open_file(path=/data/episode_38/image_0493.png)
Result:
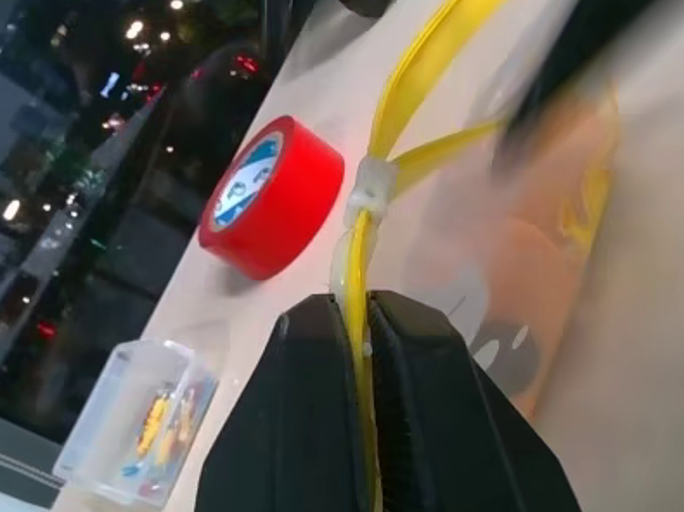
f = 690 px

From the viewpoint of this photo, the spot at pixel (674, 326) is 0.196 m away.
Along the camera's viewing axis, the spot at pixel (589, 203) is 0.237 m out.
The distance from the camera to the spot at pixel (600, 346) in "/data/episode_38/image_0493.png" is 0.209 m.
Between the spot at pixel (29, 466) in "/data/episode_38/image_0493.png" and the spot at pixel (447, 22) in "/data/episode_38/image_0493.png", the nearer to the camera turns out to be the spot at pixel (447, 22) in "/data/episode_38/image_0493.png".
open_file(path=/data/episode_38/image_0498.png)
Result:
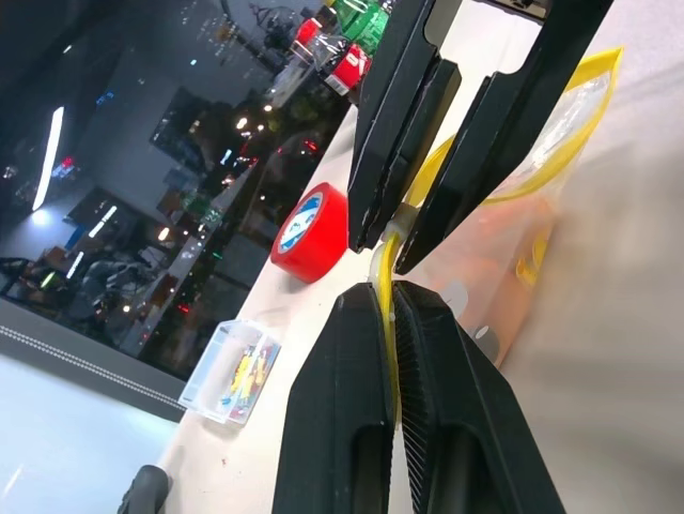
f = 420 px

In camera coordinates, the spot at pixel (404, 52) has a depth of 0.092 m.
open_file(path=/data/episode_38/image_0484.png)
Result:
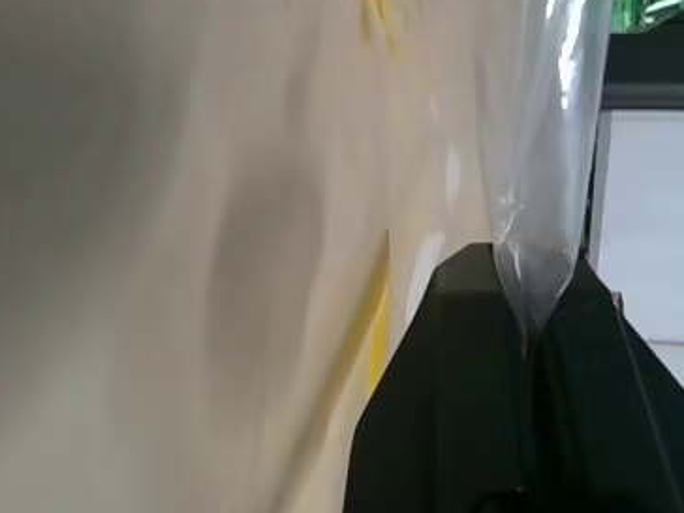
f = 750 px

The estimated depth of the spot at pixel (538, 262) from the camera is 0.078 m.
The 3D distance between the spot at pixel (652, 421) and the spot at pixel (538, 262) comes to 0.021 m.
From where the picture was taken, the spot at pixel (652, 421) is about 0.063 m away.
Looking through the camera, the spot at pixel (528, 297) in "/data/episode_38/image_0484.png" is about 0.077 m away.
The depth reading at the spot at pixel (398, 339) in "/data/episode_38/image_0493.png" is 0.079 m.
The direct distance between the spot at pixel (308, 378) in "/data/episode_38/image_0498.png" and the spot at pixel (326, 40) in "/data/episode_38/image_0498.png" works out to 0.523 m.
